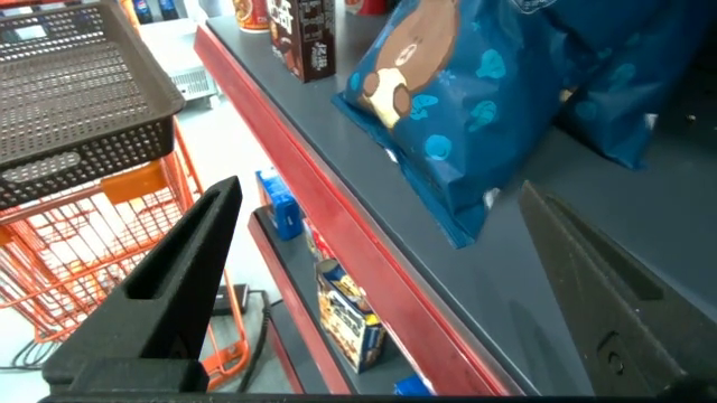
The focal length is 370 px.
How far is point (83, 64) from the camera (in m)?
0.695
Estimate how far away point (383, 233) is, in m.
0.263
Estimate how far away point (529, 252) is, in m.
0.246
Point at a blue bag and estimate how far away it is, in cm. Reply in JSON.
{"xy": [466, 63], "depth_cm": 24.2}
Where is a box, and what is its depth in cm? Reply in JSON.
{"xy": [303, 26], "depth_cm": 37.5}
